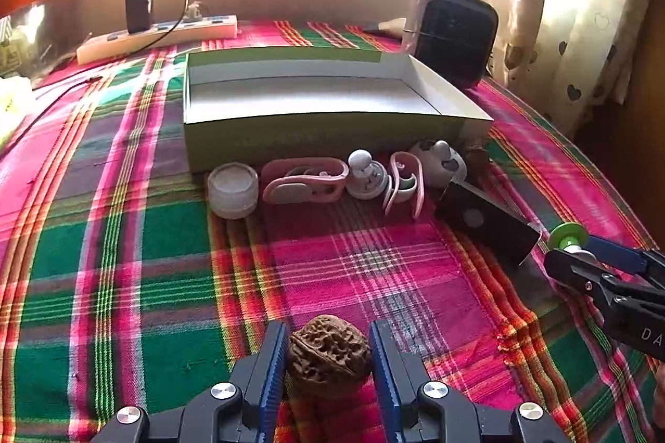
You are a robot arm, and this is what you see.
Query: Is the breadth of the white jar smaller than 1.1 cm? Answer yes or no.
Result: no
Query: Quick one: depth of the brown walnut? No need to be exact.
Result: The depth is 10 cm.
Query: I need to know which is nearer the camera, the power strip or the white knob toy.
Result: The white knob toy is closer.
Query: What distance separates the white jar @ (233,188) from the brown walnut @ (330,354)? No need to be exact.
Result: About 10 cm apart.
